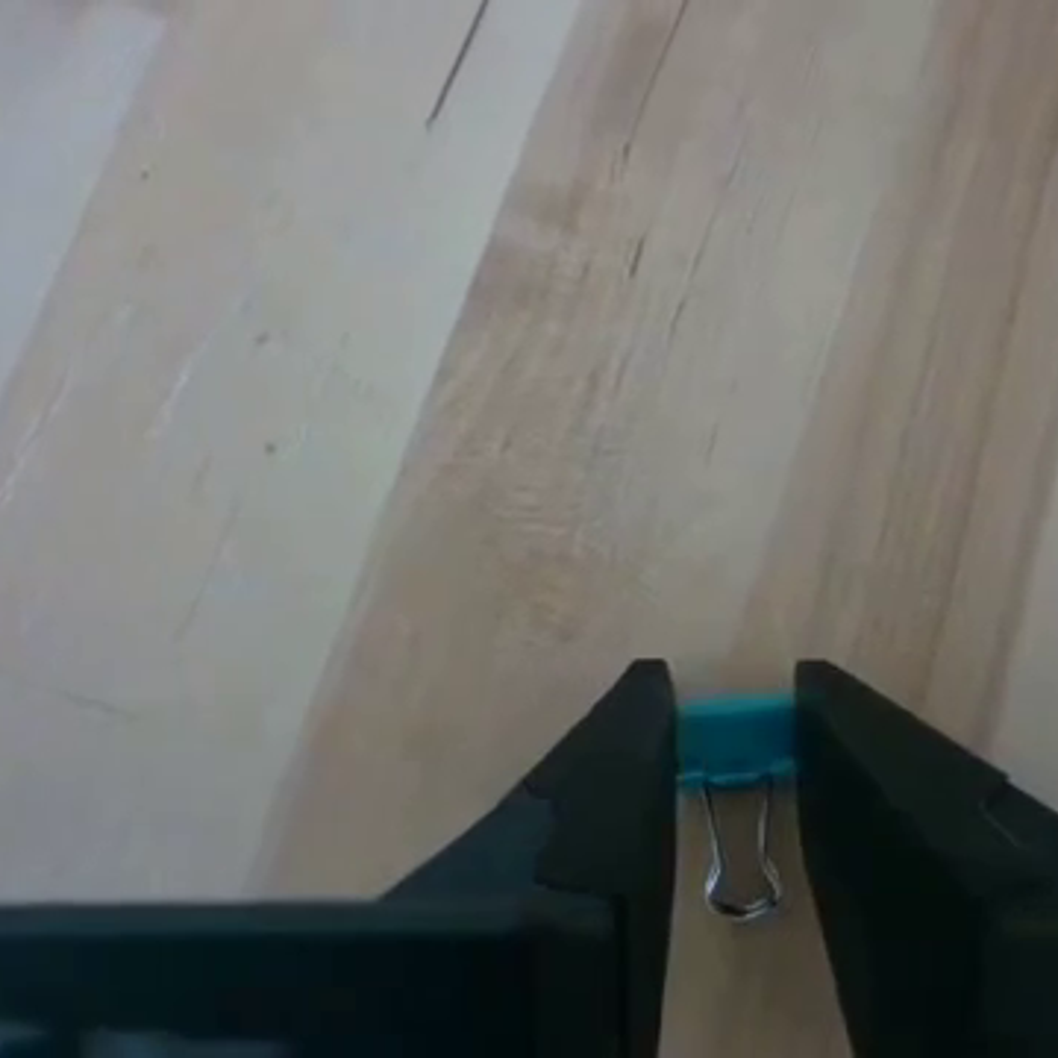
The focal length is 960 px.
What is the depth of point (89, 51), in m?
0.111
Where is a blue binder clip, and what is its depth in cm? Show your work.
Position in the image: (739, 724)
Endpoints: (737, 695), (737, 921)
Apparent size = 921 − 695 = 226 px
True size ≈ 2.5 cm
Distance = focal length × true size / apparent size = 960 × 2.5 / 226 = 10.6 cm
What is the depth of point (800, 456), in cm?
11.3
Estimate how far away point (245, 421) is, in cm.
10.8
